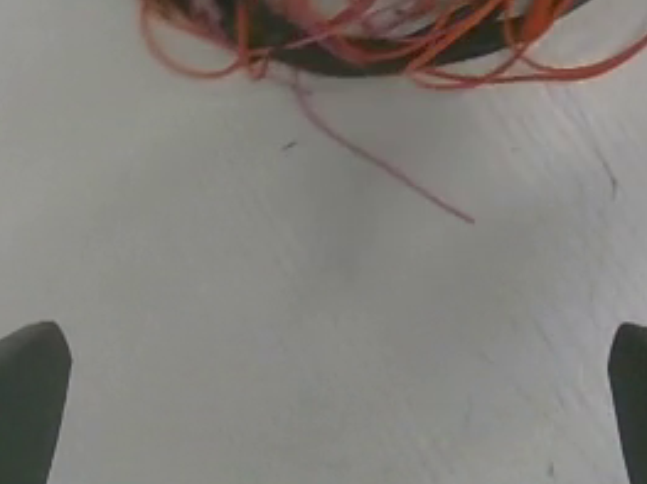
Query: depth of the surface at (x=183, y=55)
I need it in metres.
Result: around 0.323 metres
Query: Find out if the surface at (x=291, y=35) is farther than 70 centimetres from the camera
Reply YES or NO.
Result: NO
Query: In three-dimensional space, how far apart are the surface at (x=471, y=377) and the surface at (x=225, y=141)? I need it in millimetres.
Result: around 115 millimetres
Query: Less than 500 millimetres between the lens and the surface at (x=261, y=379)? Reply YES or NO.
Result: YES
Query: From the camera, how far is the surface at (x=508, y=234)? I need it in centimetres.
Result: around 31.7 centimetres
